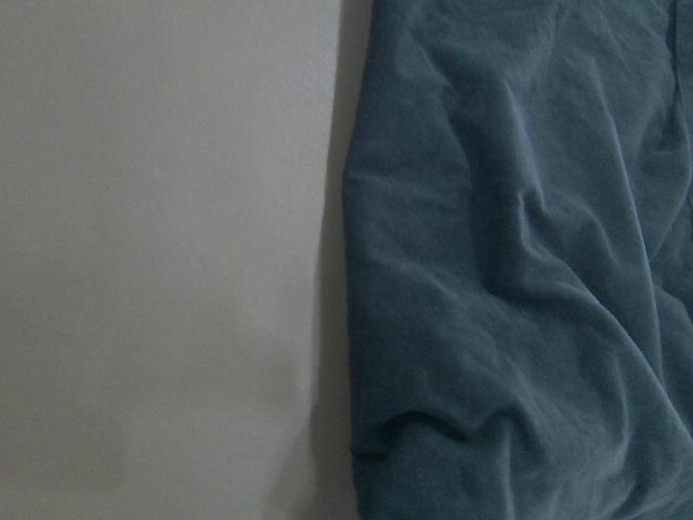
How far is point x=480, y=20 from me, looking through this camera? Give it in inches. Looks like 10.0 in.
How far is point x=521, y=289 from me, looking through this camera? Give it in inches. Around 9.1 in.
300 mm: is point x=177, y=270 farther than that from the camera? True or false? false
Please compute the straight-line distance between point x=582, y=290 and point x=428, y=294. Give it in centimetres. Close to 8.8 cm.
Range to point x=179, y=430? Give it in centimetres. Roughly 17.7 cm.
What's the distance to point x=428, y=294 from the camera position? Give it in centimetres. It's roughly 20.6 cm from the lens.
